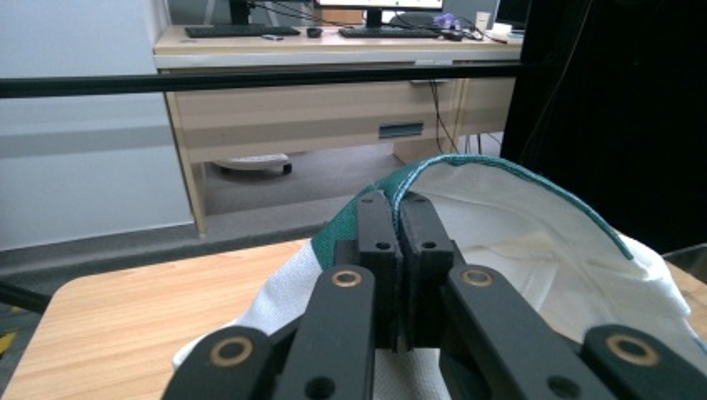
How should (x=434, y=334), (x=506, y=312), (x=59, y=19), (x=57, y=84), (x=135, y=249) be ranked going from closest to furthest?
1. (x=506, y=312)
2. (x=434, y=334)
3. (x=57, y=84)
4. (x=59, y=19)
5. (x=135, y=249)

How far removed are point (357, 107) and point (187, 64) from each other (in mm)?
650

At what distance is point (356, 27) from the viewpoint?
5.390ft

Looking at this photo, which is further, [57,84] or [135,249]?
[135,249]

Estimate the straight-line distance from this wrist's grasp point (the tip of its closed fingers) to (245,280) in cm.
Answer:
38.9

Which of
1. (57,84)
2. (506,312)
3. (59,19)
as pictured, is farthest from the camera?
(59,19)

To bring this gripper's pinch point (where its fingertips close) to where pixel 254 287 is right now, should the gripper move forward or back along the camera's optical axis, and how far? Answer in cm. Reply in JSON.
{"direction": "forward", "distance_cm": 33.7}

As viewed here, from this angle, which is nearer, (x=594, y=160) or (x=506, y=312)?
(x=506, y=312)

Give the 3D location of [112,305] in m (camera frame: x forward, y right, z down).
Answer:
(0.416, -0.280, 0.122)

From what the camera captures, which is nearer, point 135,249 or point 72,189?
point 72,189

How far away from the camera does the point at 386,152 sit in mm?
2351

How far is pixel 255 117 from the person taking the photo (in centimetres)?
139.2

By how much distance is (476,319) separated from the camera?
0.06m

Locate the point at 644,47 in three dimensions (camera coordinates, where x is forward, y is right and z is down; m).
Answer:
(1.245, 1.007, -0.530)

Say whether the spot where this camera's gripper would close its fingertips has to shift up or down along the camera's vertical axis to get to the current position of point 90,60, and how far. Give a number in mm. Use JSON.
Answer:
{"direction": "up", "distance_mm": 435}

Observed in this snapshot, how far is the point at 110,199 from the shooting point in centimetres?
134.0

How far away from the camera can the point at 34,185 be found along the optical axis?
4.048 ft

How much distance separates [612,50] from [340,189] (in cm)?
126.6

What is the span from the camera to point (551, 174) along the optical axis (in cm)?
153.7

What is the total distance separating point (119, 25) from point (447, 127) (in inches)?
51.88

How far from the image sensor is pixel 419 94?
1562mm

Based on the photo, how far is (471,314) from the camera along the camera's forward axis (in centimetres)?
6.2

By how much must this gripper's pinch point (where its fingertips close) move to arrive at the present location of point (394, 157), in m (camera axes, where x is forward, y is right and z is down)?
(2.173, 0.243, -0.277)

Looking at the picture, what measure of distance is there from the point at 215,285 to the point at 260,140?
1.07 metres

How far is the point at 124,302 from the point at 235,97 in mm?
1050

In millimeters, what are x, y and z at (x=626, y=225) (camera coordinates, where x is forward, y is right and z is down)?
(1403, 1064, 100)

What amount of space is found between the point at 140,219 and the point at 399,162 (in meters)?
1.41
